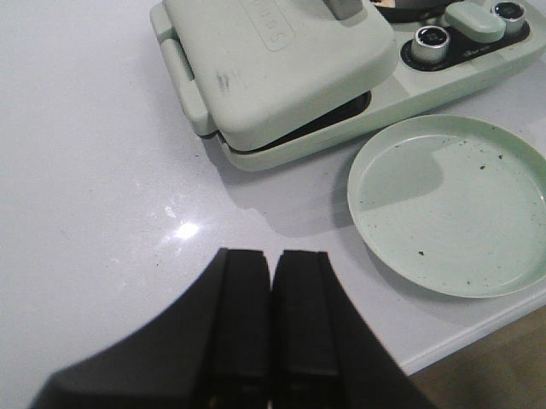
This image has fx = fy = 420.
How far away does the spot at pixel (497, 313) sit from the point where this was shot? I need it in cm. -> Roughly 33.4 cm from the viewpoint.
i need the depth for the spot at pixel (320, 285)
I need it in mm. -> The camera is 96 mm from the spot at pixel (320, 285).
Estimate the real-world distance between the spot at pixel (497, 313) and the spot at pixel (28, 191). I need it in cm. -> Approximately 45.6 cm.
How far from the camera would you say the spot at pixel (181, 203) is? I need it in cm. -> About 41.5 cm.
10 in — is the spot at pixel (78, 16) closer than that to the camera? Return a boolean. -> False
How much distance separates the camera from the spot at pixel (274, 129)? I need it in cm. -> About 34.4 cm.
